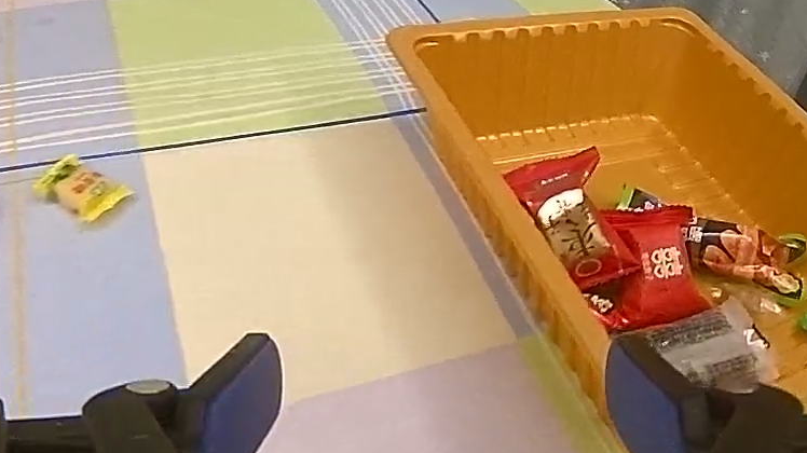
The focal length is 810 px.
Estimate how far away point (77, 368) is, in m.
0.308
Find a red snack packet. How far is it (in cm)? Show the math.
Pixel: (554, 184)
Endpoints: (549, 159), (593, 287)
Size in pixels = sqrt((593 - 549)^2 + (287 - 159)^2) = 135 px
Real size ≈ 6.4 cm
Depth = focal length * real size / size in pixels = 810 * 6.4 / 135 = 38.4 cm
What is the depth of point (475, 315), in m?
0.370
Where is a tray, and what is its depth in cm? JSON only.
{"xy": [685, 121], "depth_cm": 49.8}
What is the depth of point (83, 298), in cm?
33.7
